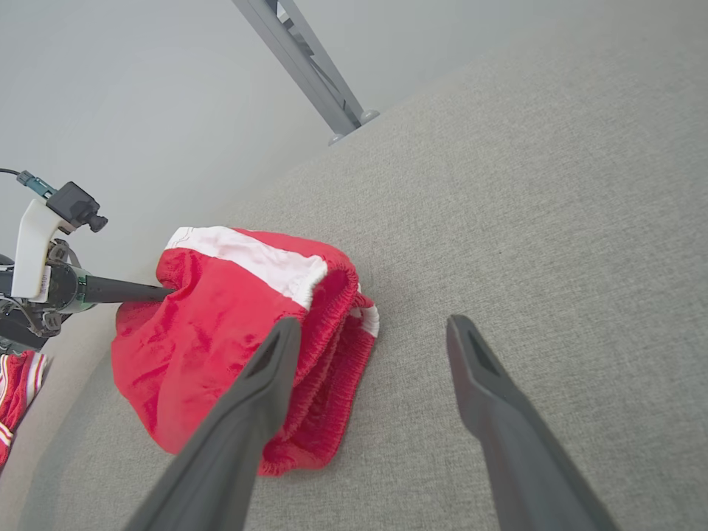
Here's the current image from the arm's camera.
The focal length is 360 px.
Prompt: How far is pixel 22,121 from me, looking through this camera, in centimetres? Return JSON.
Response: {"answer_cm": 64.5}

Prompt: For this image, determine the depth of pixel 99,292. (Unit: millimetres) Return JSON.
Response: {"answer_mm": 328}

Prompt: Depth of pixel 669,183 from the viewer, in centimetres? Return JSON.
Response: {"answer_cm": 16.0}

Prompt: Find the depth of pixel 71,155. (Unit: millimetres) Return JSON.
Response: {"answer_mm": 700}

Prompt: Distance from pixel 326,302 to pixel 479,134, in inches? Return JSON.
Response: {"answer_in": 6.7}

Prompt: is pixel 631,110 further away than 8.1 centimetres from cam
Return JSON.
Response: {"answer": true}

